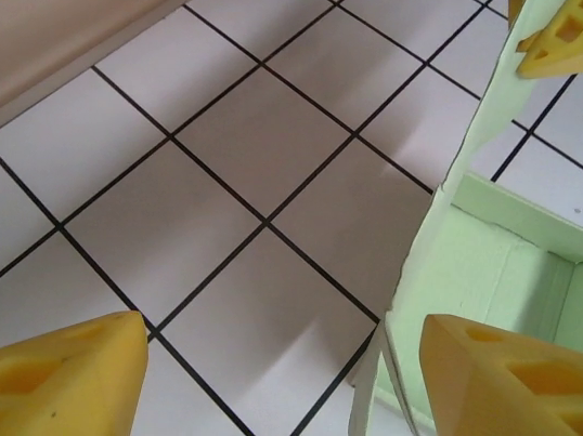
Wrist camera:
The lateral move that lines the hand up with the paper box at (492, 260) is 5.7 inches to the right.
Measured along the approach axis, the fingertips are short of the paper box at (492, 260) by 6.6 inches.
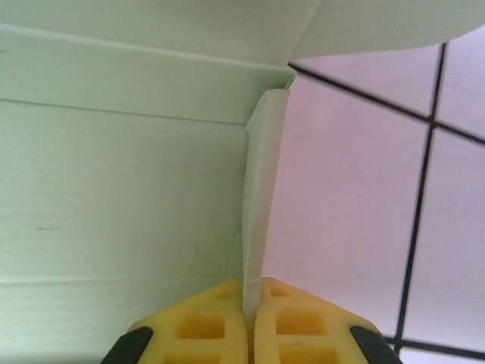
The lateral move that lines the hand up with the paper box at (137, 174) is 1.5 inches to the left.
Measured along the approach axis, the fingertips are short of the paper box at (137, 174) by 1.0 inches.
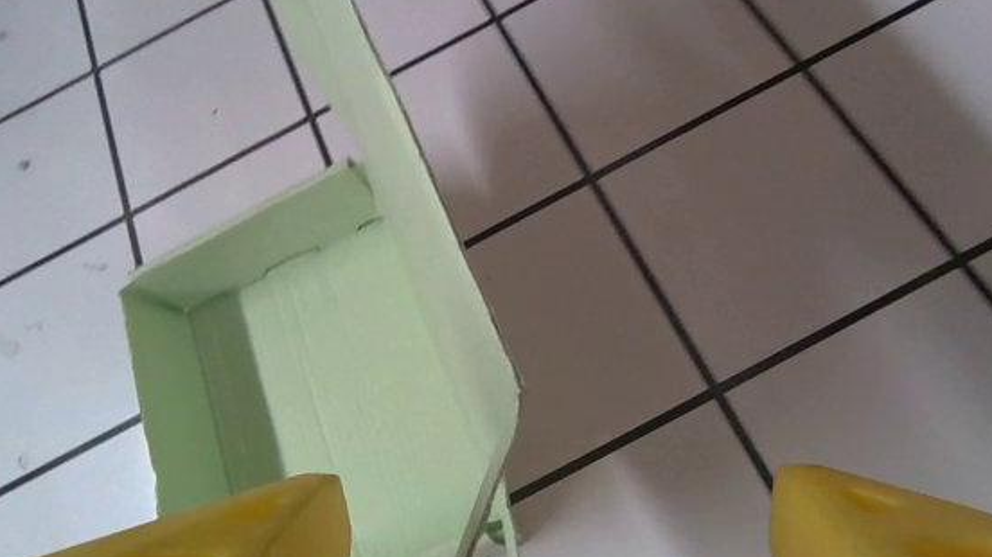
The lateral move that lines the hand up with the pale green paper box at (318, 335) is 3.7 inches to the left.
Measured along the approach axis, the fingertips are short of the pale green paper box at (318, 335) by 7.1 inches.
